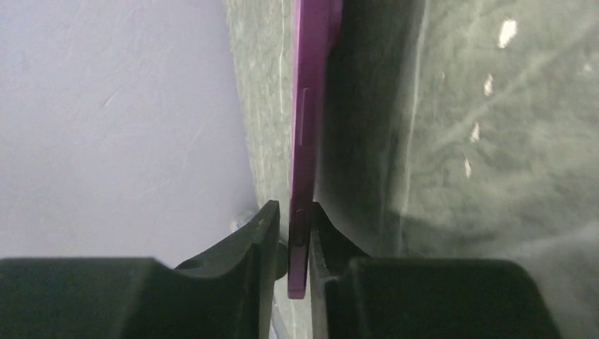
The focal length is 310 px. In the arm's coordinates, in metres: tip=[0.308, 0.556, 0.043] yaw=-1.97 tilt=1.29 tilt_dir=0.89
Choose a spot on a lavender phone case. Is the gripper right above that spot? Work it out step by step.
Lavender phone case: at (318, 44)
Where the gripper would land: (335, 198)
Offset right in the image ≈ 0.024 m (as if seen from straight overhead; perspective puts the point's pixel left of the landing spot)
Offset up in the image ≈ 0.080 m
Image right, in the arm's axes = (cos(yaw), sin(yaw)) = (cos(-1.97), sin(-1.97)) = (-0.389, -0.921)
Image up, in the arm's axes = (-sin(yaw), cos(yaw)) = (0.921, -0.389)
Move = offset right × image right + offset up × image up = 0.024 × (-0.389, -0.921) + 0.080 × (0.921, -0.389) = (0.064, -0.053) m
Target = tip + move = (0.308, 0.556) + (0.064, -0.053) = (0.372, 0.503) m
Length of the move = √(0.064² + (-0.053)²) = 0.083 m
Lined up (within 0.02 m)? 0.083 ≥ 0.02, so no
